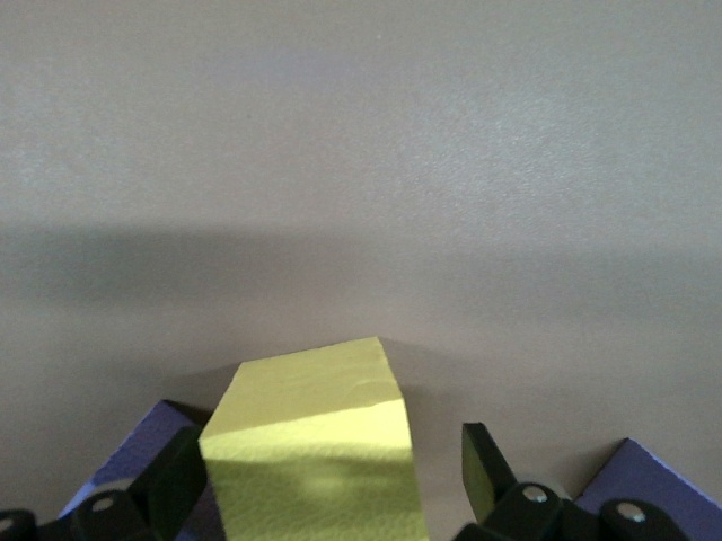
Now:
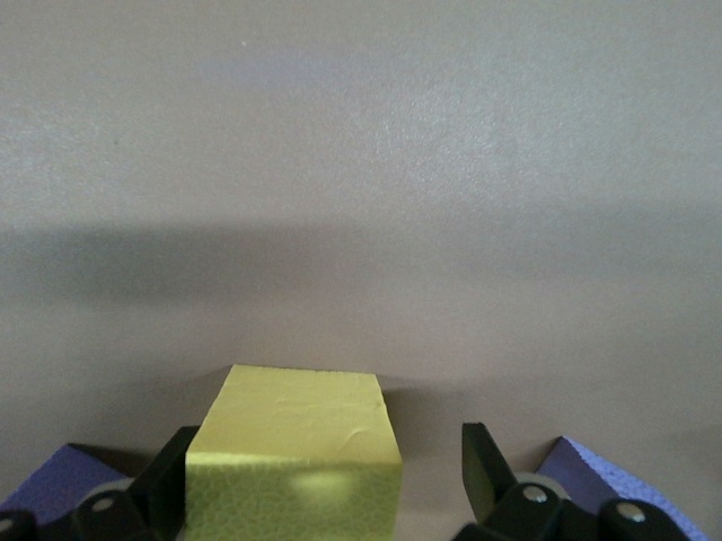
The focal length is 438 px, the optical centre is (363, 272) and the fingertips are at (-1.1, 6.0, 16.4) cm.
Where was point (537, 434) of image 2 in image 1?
[602, 434]
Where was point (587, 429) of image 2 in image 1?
[653, 434]
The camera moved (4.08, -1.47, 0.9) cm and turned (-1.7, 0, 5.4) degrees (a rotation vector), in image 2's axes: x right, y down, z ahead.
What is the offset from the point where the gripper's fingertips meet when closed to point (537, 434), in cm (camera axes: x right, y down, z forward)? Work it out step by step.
Match in image 1: (602, 434)
Lens distortion: small
Corrected for the turn = (602, 434) rotated by (1.7, 0, -5.4) degrees = (613, 397)
Parallax in x = 613 - 537 = 76 px
Pixels from centre = 613 - 363 = 250 px
Depth = (focal length * move right - pixels from centre * move ahead) / parallax = (438 * 4.08 - 250 * 0.9) / 76 = (1787.04 - 225) / 76 = 1562.04 / 76 = 20.6 cm
Right of the camera = (x - centre x) * depth / focal length = (537 - 363) * 20.6 / 438 = 8.2 cm
Down from the camera = (y - centre y) * depth / focal length = (434 - 272) * 20.6 / 438 = 7.6 cm
From the fingertips = (right, down, depth) - fingertips = (8.2, 7.6, 20.6) - (-1.1, 6.0, 16.4) = (9.3, 1.6, 4.2) cm
Would the fingertips close on that exact spot? no
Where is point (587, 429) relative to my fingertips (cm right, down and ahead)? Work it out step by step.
Match in image 1: (653, 434)
Lens distortion: small
Corrected for the turn = (653, 434) rotated by (1.7, 0, -5.4) degrees = (663, 392)
Parallax in x = 663 - 587 = 76 px
Pixels from centre = 663 - 363 = 300 px
Depth = (focal length * move right - pixels from centre * move ahead) / parallax = (438 * 4.08 - 300 * 0.9) / 76 = (1787.04 - 270) / 76 = 1517.04 / 76 = 20.0 cm
Right of the camera = (x - centre x) * depth / focal length = (587 - 363) * 20.0 / 438 = 10.2 cm
Down from the camera = (y - centre y) * depth / focal length = (429 - 272) * 20.0 / 438 = 7.2 cm
From the fingertips = (right, down, depth) - fingertips = (10.2, 7.2, 20.0) - (-1.1, 6.0, 16.4) = (11.3, 1.2, 3.6) cm
Would the fingertips close on that exact spot? no
